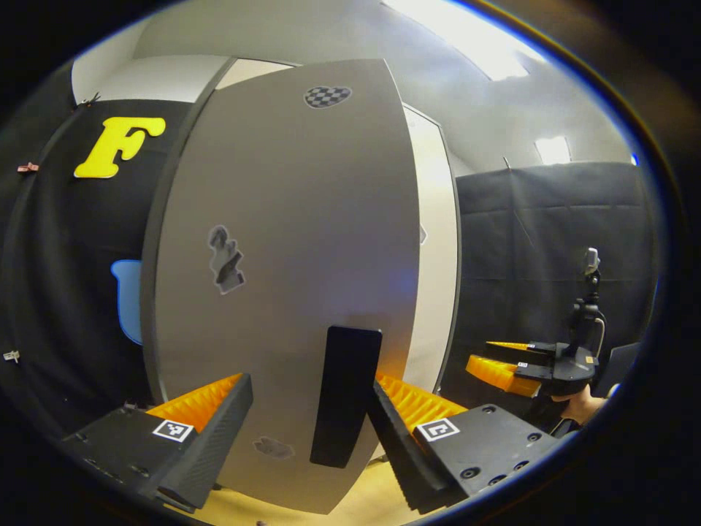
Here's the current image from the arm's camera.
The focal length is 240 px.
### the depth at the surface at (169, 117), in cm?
Roughly 52.2 cm from the viewpoint.

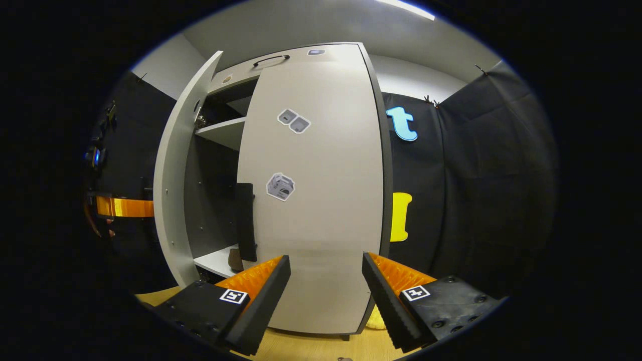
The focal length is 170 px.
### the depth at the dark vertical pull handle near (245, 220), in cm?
Roughly 22.2 cm from the viewpoint.

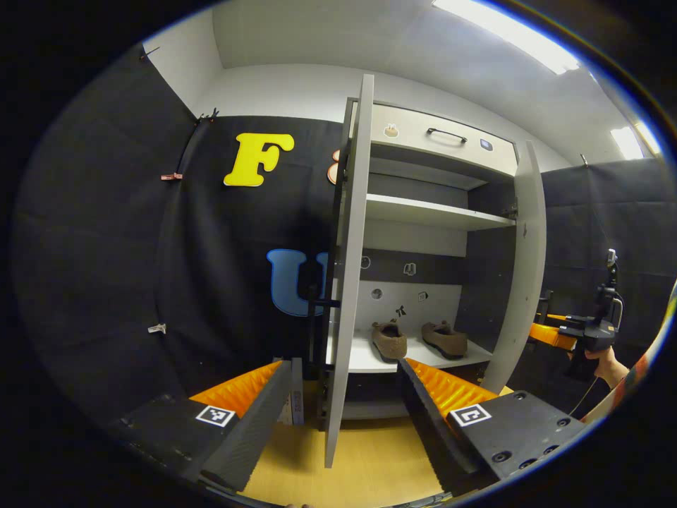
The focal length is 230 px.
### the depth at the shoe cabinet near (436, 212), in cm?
Roughly 54.6 cm from the viewpoint.

